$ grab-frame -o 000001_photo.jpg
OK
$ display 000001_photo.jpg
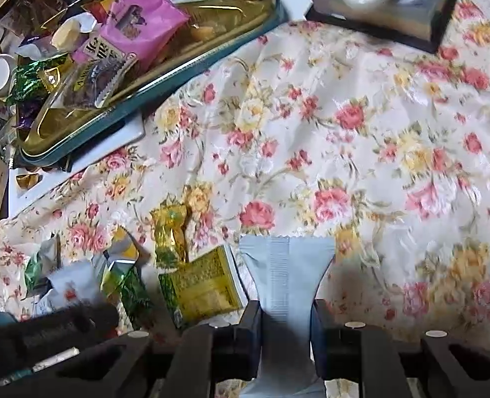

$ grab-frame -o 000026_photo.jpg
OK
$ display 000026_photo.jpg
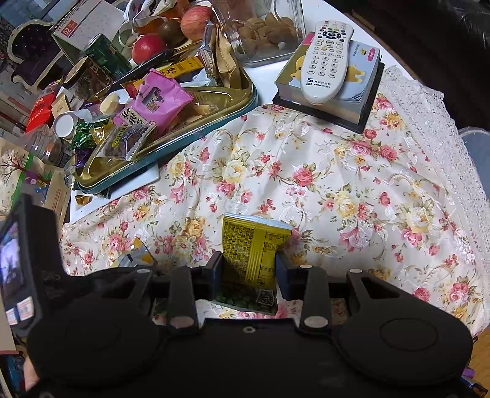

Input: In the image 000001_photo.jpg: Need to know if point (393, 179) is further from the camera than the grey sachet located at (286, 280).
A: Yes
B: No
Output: A
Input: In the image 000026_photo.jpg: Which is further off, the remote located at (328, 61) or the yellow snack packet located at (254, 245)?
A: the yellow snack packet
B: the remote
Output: B
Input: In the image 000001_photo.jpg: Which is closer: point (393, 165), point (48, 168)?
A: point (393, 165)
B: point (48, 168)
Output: A
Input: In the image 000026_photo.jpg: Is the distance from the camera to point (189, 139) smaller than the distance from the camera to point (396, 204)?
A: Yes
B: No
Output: B
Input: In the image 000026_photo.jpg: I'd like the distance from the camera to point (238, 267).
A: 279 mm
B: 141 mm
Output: B
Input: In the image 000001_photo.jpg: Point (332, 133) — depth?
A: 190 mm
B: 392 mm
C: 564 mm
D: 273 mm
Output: D
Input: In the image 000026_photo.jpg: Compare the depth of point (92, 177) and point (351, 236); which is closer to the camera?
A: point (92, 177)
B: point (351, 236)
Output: B
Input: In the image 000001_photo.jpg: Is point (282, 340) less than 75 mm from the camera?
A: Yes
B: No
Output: B
